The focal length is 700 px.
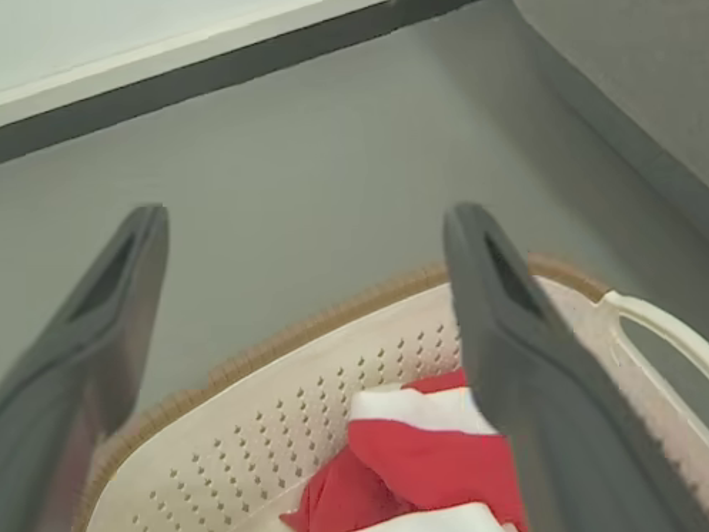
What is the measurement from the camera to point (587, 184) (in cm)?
59.0

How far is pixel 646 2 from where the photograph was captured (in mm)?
430

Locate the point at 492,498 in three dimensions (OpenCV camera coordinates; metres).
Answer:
(0.067, 0.112, 0.352)

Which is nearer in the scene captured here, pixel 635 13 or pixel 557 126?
pixel 635 13

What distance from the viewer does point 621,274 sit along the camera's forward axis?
1.789 feet

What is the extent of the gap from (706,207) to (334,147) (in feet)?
0.96

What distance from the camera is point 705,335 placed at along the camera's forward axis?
52.1 cm

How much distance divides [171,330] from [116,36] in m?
0.25

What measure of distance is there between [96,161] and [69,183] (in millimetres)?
30

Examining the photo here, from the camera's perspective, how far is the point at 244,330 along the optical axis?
1.684 feet

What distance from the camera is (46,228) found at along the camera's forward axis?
55.4 cm

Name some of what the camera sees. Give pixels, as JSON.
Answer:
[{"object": "basket", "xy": [672, 372]}]

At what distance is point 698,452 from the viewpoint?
346mm

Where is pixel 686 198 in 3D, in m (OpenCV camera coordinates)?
(0.225, -0.046, 0.483)

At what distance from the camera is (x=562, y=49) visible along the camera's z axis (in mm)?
511

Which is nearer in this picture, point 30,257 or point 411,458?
point 411,458

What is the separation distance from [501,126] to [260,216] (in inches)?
9.07

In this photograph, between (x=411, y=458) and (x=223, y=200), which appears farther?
(x=223, y=200)
